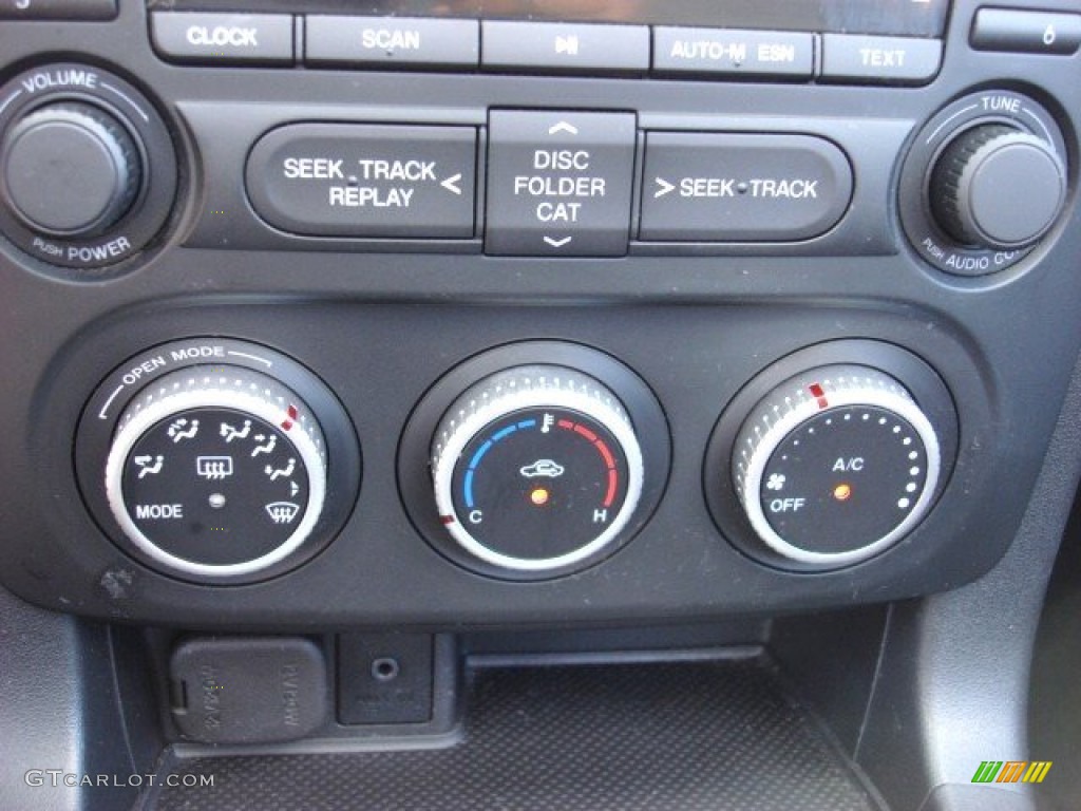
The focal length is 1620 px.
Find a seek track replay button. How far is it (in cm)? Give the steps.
Location: (365, 181)
Edge pixels: (246, 176), (474, 183)
Size in the image = √((474 - 246)² + (183 - 176)²) = 228 px
Actual size ≈ 4.7 cm
Depth = focal length × actual size / size in the image = 1620 × 4.7 / 228 = 33.4 cm
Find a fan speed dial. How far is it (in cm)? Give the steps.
Location: (836, 466)
Edge pixels: (750, 521), (922, 412)
Size in the image = √((922 - 750)² + (521 - 412)²) = 204 px
Actual size ≈ 4.7 cm
Depth = focal length × actual size / size in the image = 1620 × 4.7 / 204 = 37.3 cm
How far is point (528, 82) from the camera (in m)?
0.34
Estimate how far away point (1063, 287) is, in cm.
37.3
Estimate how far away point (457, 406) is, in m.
0.36
